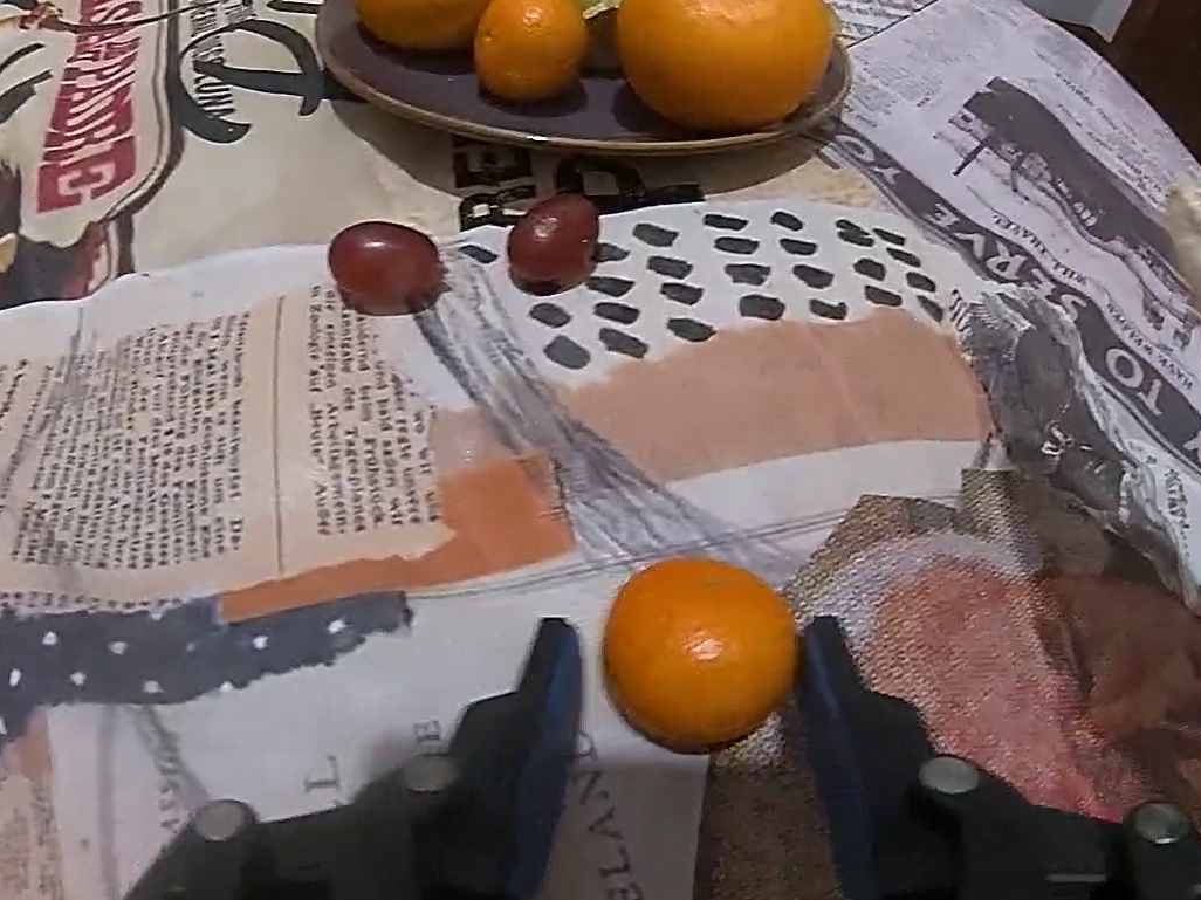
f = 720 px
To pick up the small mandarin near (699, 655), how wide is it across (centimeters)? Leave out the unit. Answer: 3.1
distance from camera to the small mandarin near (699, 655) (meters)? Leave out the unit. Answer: 0.105
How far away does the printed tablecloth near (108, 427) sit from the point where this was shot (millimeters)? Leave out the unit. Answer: 130
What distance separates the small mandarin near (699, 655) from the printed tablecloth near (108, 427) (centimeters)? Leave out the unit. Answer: 14.7
